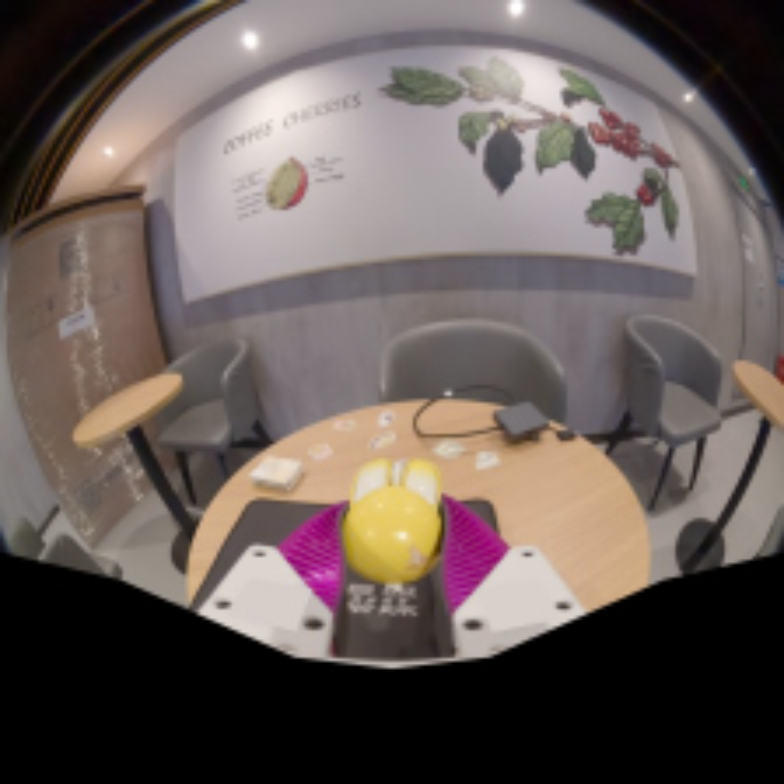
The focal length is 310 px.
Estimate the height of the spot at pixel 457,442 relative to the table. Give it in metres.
Its height is 0.000m.
